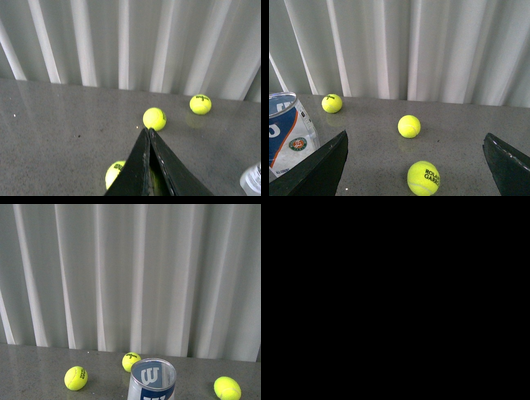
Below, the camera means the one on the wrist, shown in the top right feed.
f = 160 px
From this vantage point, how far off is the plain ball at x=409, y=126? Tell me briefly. 46.6 centimetres or so.
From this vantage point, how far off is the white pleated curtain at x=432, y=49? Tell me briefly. 58.7 centimetres or so.
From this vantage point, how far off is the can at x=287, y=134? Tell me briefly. 23.6 centimetres or so.
